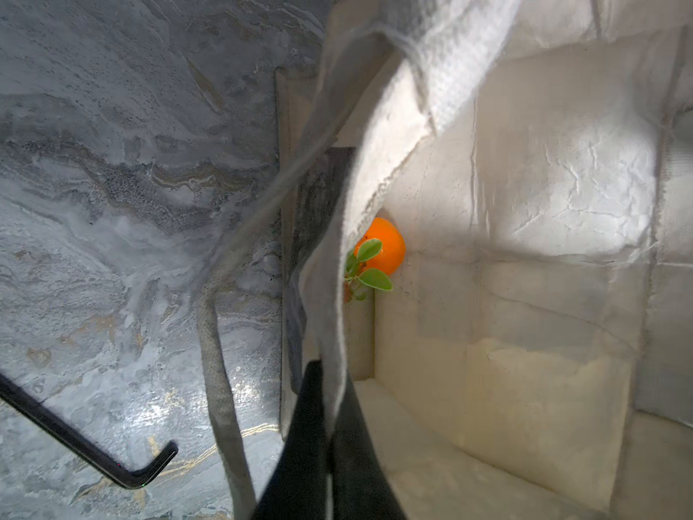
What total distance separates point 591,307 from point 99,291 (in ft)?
1.351

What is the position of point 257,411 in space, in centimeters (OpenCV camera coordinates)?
(-9.1, 14.1, 29.5)

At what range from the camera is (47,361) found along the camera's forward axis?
0.223 m

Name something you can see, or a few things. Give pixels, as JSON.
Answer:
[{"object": "leafy sprig", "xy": [376, 279]}]

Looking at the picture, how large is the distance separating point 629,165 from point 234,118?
32.2 centimetres

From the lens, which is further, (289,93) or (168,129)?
(289,93)

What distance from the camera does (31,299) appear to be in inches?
8.63

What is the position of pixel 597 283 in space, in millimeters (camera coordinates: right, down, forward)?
(206, 18, 249)

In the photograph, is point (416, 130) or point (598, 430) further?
point (598, 430)

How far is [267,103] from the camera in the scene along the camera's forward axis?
0.295 metres

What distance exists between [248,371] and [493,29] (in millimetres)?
303

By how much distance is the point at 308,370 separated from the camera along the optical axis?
84mm

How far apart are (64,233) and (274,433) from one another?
0.254 meters

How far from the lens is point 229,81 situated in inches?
10.92

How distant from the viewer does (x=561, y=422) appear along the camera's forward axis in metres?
0.253

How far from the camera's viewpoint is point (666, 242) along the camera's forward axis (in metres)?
0.214

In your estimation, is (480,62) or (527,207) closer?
(480,62)

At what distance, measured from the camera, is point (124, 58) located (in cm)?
23.6
